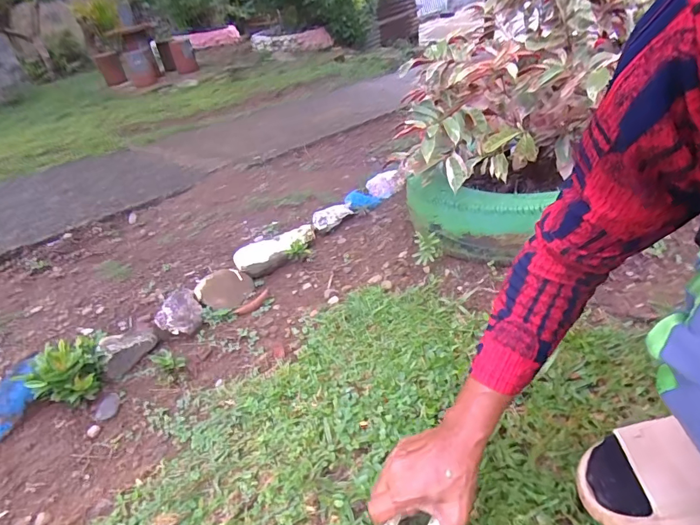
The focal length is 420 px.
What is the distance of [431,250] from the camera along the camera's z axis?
0.862 metres

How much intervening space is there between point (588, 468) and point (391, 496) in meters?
0.230

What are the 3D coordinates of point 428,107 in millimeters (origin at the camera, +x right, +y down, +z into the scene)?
(141, -280, 769)

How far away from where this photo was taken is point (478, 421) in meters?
0.400

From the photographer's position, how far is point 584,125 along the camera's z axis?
2.624 ft

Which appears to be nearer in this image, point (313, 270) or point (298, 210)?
point (313, 270)

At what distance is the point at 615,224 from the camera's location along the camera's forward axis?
0.999 ft

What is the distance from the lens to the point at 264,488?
0.523 metres

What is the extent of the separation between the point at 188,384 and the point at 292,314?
0.234 meters

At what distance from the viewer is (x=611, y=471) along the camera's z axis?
0.453m

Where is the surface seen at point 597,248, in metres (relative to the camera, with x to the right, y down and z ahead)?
(0.199, -0.012, 0.341)

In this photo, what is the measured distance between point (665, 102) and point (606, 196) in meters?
0.098

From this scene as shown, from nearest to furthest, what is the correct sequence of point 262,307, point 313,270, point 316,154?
1. point 262,307
2. point 313,270
3. point 316,154

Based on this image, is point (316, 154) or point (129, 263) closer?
point (129, 263)

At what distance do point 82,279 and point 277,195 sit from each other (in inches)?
26.50

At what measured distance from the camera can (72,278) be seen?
4.021 ft

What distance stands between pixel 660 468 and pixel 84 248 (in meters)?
1.560

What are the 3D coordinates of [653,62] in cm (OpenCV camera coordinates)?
(14.2, -9.4, 19.9)

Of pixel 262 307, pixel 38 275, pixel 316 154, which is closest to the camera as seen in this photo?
pixel 262 307

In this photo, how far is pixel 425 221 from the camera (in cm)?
92.2

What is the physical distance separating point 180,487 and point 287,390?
0.625 feet

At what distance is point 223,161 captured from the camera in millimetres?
2033

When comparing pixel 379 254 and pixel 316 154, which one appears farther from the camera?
pixel 316 154
